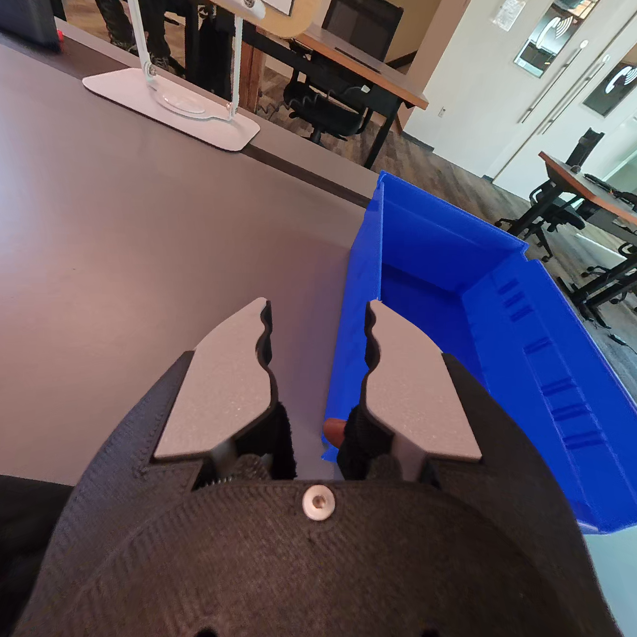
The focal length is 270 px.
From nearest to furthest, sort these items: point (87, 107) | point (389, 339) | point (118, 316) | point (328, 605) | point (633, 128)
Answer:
point (328, 605), point (389, 339), point (118, 316), point (87, 107), point (633, 128)

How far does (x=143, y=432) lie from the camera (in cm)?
6.6

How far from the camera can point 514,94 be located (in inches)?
136.66

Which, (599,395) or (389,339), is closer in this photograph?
(389,339)

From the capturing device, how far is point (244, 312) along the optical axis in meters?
0.11

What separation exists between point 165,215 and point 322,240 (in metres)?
0.18

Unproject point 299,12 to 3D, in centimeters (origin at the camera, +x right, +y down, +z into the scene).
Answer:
(-2.4, -38.3, 33.4)

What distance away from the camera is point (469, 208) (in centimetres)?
304.4

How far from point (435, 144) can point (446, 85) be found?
678 millimetres

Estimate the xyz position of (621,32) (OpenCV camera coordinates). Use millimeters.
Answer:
(3382, -3189, 2982)

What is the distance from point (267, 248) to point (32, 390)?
0.23 m

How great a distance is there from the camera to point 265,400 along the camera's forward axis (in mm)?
75

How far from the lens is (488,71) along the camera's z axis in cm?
334.7

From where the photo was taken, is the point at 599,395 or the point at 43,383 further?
the point at 599,395

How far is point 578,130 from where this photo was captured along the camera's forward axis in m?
3.65

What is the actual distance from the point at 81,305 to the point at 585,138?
144.17 inches

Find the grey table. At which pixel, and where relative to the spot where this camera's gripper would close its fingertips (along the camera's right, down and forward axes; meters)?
[138, 224], offset (-0.175, -0.084, 0.117)

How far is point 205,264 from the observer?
26.3 cm
